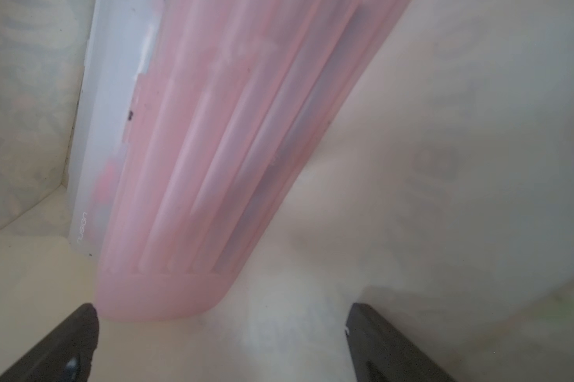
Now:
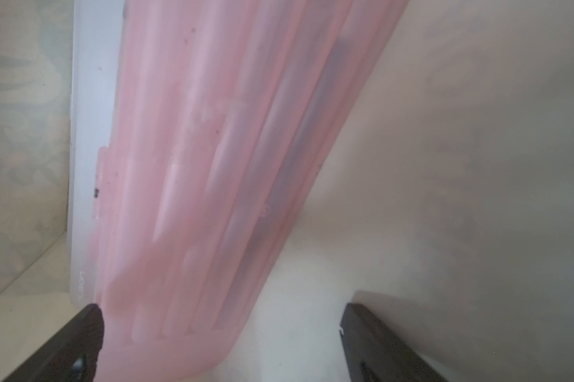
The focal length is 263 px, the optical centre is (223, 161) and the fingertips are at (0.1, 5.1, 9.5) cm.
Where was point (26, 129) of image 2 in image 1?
[37, 73]
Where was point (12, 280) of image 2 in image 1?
[9, 222]
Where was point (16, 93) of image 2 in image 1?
[33, 35]
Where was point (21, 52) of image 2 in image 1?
out of view
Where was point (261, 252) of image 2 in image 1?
[265, 203]
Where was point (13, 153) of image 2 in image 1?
[21, 96]
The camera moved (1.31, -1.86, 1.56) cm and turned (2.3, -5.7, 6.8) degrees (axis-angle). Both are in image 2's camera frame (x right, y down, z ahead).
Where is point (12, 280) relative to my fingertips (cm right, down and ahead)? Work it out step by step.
Same point in image 1: (9, 222)
Lens distortion: small, but non-square pixels can throw off triangulation
Estimated depth ≈ 19.3 cm
Right of the camera ≈ -15.5 cm
Down from the camera ≈ 8.1 cm
From the fingertips = (right, down, depth) − fingertips = (-15.5, 8.1, 19.3) − (0.1, 5.1, 9.5) = (-15.6, 3.0, 9.8) cm
Would the fingertips close on that exact spot? no
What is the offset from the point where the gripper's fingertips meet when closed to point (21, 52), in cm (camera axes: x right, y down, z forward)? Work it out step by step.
Same point in image 1: out of view, so can't triangulate
Estimated depth ≈ 16.6 cm
Right of the camera ≈ -12.8 cm
Down from the camera ≈ -6.5 cm
From the fingertips = (right, down, depth) − fingertips = (-12.8, -6.5, 16.6) − (0.1, 5.1, 9.5) = (-12.9, -11.6, 7.1) cm
Would the fingertips close on that exact spot? no
